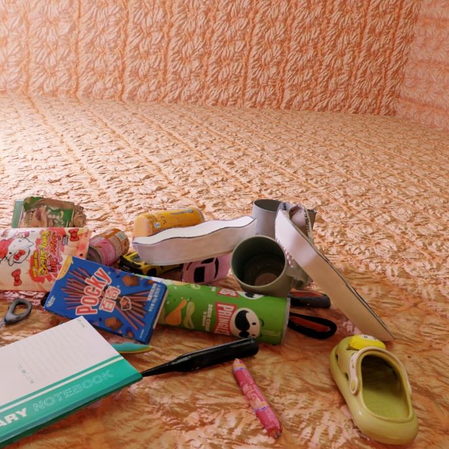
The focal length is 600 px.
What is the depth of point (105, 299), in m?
0.83
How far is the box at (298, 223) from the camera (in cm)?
108.5
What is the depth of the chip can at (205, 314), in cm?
87.8
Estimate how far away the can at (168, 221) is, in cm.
121.4
